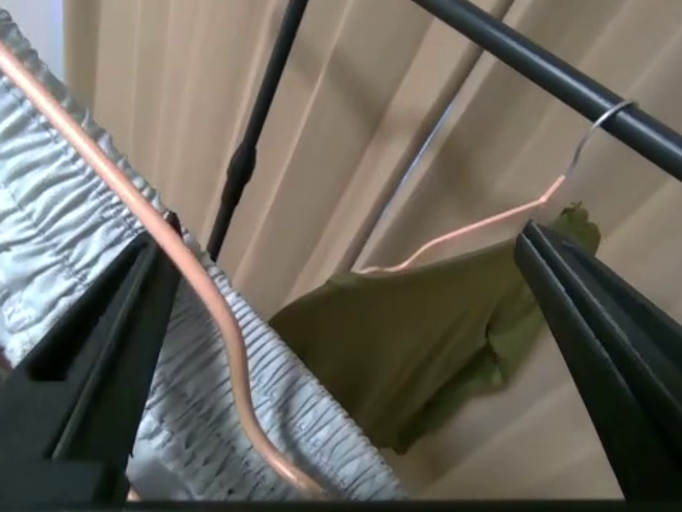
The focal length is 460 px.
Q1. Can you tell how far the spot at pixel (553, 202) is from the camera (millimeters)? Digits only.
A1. 567

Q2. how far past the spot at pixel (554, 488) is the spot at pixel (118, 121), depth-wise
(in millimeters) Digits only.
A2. 365

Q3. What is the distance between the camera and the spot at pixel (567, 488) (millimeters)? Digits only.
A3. 752

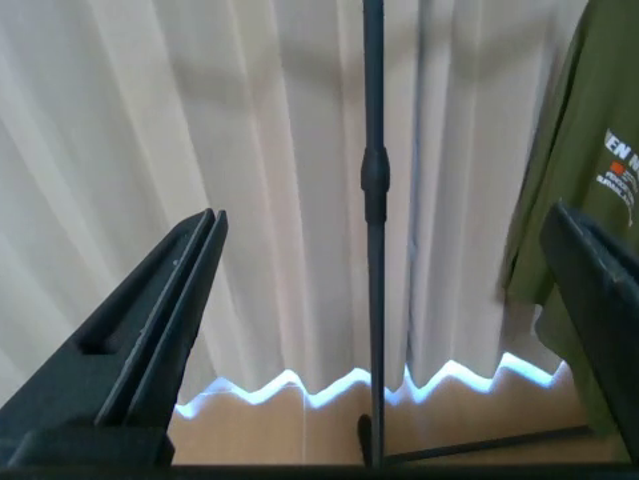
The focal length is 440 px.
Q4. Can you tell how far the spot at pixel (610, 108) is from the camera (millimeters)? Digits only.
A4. 480

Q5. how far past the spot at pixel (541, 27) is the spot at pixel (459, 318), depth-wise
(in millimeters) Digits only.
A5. 346

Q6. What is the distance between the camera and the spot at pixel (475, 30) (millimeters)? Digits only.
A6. 574

